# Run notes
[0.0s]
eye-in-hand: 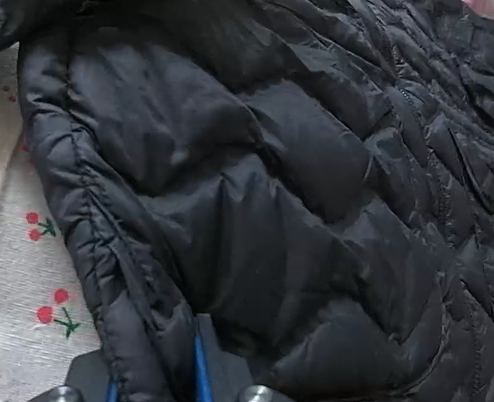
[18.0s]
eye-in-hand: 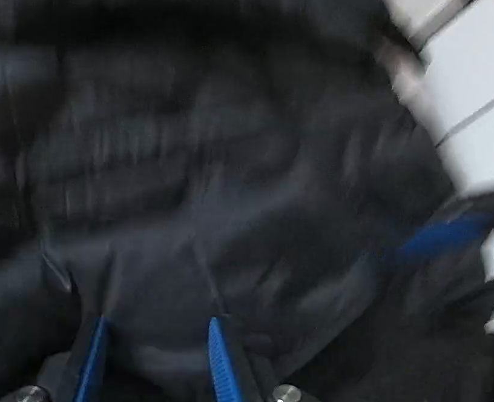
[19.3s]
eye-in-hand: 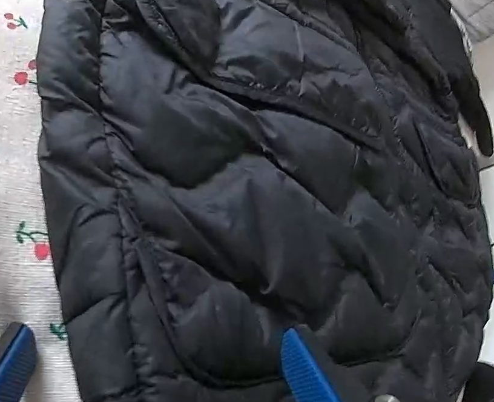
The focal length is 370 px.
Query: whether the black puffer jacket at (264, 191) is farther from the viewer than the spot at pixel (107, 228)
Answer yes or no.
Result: Yes
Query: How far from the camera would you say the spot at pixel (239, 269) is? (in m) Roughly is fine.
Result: 0.13 m
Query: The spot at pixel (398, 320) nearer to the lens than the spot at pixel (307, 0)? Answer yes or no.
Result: Yes
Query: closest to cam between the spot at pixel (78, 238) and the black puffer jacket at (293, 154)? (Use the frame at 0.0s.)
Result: The spot at pixel (78, 238)
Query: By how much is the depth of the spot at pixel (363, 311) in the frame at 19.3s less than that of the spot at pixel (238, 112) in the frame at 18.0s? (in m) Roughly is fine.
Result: 0.03 m
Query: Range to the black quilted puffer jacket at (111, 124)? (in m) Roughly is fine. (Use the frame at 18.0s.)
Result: 0.15 m
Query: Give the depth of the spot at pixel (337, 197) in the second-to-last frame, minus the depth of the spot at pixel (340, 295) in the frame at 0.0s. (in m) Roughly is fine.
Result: 0.09 m
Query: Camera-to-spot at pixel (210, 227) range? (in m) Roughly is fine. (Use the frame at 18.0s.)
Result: 0.15 m
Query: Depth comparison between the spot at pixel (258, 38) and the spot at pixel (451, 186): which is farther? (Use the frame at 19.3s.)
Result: The spot at pixel (451, 186)
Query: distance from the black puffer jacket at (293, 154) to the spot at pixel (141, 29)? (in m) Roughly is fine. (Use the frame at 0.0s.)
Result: 0.08 m
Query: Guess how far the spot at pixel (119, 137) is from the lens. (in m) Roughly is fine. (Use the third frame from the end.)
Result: 0.11 m
